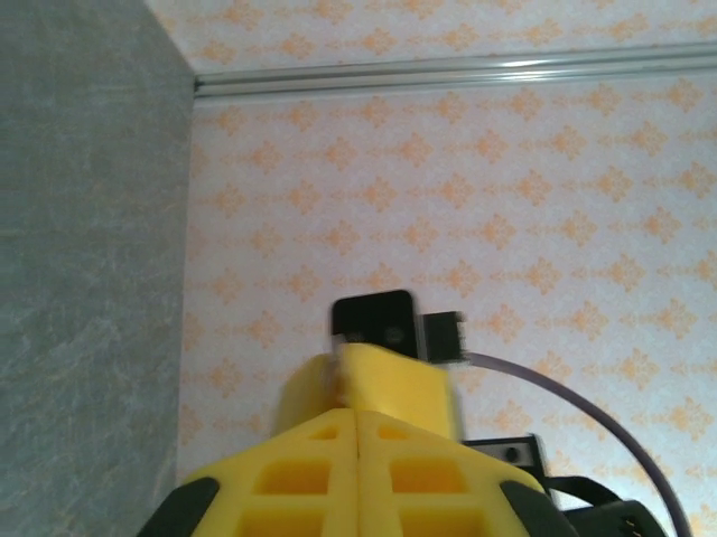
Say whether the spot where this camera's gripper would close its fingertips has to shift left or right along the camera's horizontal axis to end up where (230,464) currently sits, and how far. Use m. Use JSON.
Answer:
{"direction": "left", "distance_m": 0.020}

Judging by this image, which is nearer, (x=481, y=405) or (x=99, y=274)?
(x=99, y=274)

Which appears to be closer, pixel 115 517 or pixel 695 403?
pixel 115 517

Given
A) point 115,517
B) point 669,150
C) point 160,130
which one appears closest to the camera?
point 115,517

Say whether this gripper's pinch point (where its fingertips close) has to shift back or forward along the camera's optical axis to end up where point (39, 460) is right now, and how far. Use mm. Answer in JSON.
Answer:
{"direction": "forward", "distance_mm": 255}

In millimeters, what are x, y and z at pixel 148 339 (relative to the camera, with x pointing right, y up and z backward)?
(-243, -83, -521)

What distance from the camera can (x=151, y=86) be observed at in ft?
1.791

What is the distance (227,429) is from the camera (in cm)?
66.3

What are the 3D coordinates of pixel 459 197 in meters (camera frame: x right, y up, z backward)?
(0.170, 0.115, -0.702)

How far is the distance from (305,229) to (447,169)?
24.9 cm

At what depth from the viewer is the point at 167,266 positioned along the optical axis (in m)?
0.575

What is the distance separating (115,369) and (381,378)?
1.437 feet

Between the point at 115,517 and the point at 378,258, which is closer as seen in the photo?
the point at 115,517

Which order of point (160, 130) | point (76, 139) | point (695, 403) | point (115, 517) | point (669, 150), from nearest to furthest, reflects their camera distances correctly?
point (76, 139) → point (115, 517) → point (160, 130) → point (695, 403) → point (669, 150)

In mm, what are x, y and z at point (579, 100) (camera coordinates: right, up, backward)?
(371, 278, -715)

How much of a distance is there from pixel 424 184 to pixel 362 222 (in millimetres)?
117

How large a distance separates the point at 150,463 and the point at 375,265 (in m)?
0.402

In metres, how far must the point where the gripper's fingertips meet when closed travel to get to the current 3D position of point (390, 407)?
0.010

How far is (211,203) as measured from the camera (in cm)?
72.7

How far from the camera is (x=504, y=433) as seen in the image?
647 mm

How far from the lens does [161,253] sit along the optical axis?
558 mm

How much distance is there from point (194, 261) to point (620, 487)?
723 millimetres

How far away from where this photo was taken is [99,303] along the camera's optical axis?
0.429 meters

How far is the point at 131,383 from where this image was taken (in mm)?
480

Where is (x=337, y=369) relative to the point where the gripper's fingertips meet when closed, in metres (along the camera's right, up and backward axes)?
(-0.005, 0.012, -0.005)

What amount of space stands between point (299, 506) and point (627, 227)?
763 millimetres

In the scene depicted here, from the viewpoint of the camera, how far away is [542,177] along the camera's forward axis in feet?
2.293
